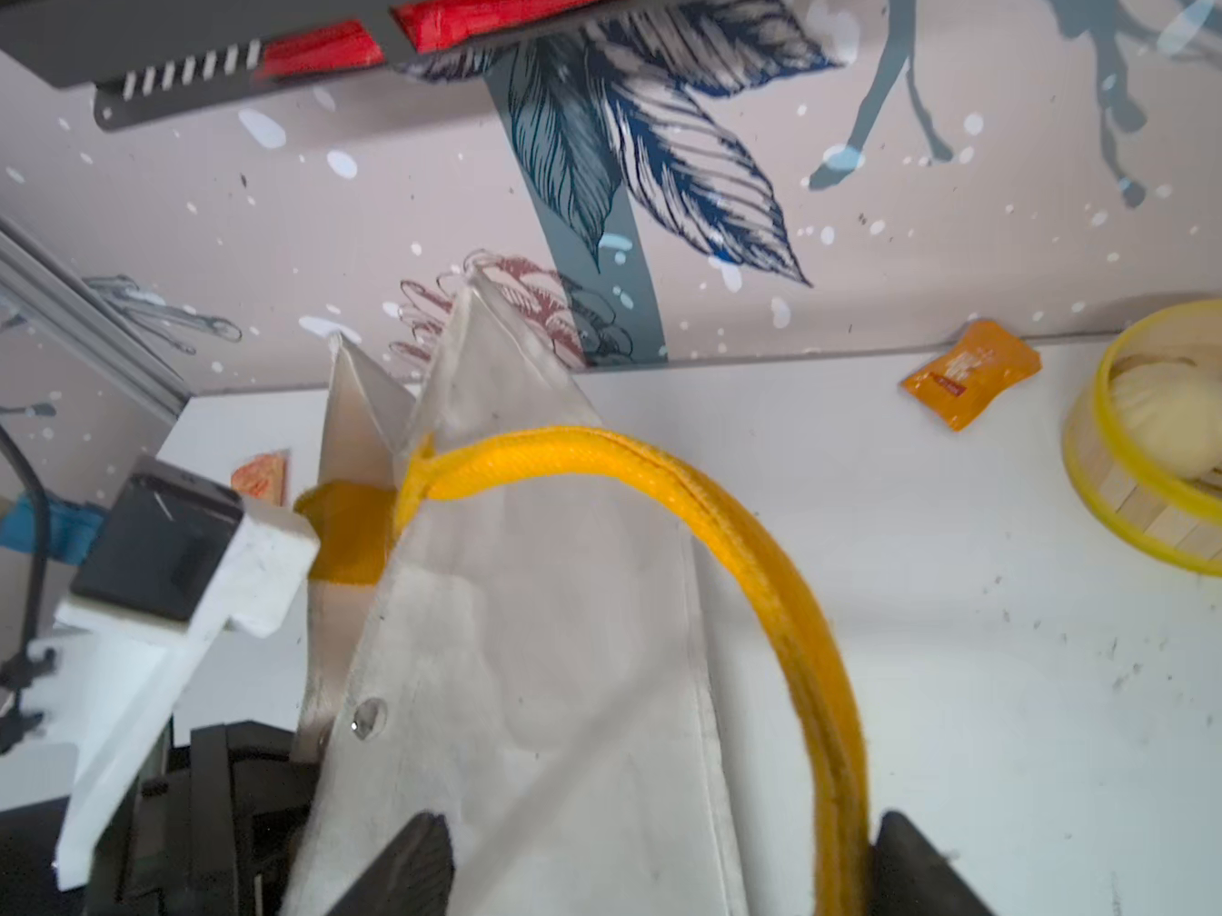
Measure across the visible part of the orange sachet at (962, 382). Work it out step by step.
Real size ≈ 9.5 cm
Endpoints: (931, 409), (1017, 337)
Size in the image = √((1017 - 931)² + (409 - 337)²) = 112 px
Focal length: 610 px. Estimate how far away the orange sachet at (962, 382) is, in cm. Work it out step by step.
Distance from the camera = focal length × real size / size in the image = 610 × 9.5 / 112 = 51.7 cm
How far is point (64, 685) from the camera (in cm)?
16.4
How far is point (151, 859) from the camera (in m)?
0.154
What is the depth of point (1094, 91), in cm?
40.6
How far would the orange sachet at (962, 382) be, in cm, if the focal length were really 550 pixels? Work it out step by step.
Distance from the camera = focal length × real size / size in the image = 550 × 9.5 / 112 = 46.7 cm
